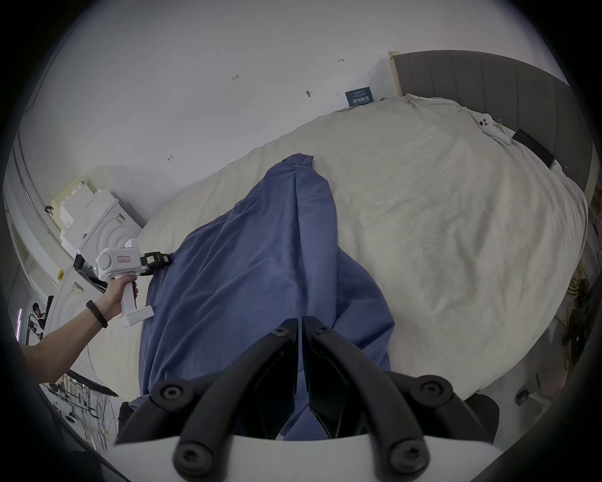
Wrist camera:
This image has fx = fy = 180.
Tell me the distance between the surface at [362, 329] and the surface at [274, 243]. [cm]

The direct distance between the surface at [362, 329] and the surface at [274, 243] works out to 19.3 cm.

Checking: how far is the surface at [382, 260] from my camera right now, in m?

In this image, the depth of the surface at [382, 260] is roughly 0.219 m.

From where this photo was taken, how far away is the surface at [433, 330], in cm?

The depth of the surface at [433, 330] is 14.1 cm.

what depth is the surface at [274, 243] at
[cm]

Seen from the camera, the surface at [274, 243] lies at a depth of 29.9 cm.

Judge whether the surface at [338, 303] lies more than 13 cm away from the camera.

yes

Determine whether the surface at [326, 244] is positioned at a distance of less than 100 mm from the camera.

no

